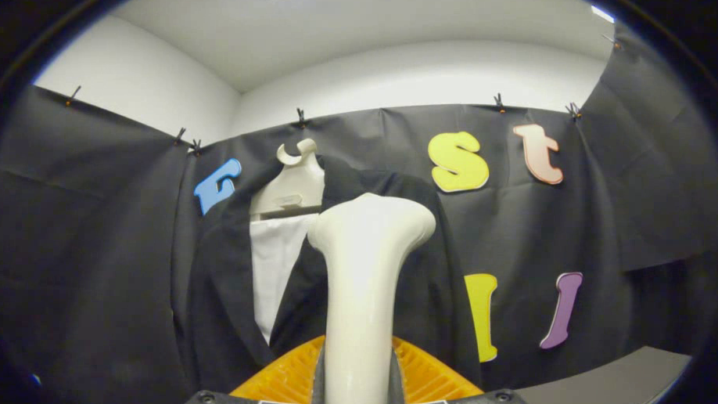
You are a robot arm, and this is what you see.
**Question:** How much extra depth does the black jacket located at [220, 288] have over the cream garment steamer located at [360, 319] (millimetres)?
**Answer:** 182mm

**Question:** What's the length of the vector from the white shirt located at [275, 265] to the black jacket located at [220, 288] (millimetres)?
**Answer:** 87mm

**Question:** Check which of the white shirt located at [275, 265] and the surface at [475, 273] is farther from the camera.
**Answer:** the surface at [475, 273]

